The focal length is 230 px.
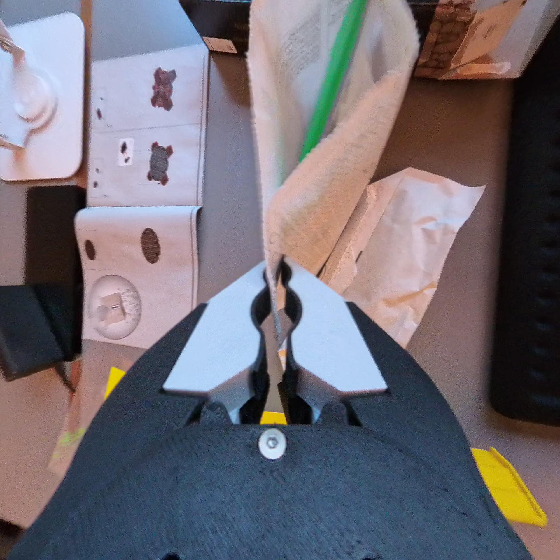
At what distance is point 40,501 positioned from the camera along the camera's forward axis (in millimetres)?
359

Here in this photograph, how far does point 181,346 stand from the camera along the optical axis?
3.04 inches

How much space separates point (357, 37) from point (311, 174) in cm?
7.3

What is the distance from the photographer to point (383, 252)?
0.716ft

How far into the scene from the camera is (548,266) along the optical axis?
200 millimetres

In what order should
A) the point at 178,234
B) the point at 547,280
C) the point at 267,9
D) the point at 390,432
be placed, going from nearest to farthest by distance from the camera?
the point at 390,432, the point at 267,9, the point at 547,280, the point at 178,234

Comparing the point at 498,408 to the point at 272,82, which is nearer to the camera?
the point at 272,82

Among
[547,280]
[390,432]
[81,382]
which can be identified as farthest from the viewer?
[81,382]

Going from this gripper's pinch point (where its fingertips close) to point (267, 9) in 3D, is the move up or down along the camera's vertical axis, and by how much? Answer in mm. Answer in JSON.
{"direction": "up", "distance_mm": 101}

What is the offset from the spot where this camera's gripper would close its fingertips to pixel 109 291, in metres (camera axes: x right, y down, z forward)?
(-0.235, 0.030, 0.172)

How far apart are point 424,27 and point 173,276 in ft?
1.10

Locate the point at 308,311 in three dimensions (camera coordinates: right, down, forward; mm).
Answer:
(11, 12, 91)

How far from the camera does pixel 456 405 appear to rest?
0.23 metres

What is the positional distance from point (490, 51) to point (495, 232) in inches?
5.99

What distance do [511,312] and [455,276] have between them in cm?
5.2

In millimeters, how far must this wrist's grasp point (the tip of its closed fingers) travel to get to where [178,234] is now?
190

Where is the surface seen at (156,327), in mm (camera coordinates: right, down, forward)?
(-163, 63, 310)

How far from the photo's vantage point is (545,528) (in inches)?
8.69

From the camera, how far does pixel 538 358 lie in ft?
0.67

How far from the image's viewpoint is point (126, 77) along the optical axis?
0.31 meters

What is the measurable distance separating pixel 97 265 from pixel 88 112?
0.714 ft

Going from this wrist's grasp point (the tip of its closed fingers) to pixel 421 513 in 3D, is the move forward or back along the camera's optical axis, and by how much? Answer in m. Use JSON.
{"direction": "back", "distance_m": 0.112}

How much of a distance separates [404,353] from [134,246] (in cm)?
33.3

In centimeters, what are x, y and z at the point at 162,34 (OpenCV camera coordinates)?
(-15.0, -31.3, 30.0)

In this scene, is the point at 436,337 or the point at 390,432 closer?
the point at 390,432

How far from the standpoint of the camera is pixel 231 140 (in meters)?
0.28

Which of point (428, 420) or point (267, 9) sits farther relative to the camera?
point (267, 9)
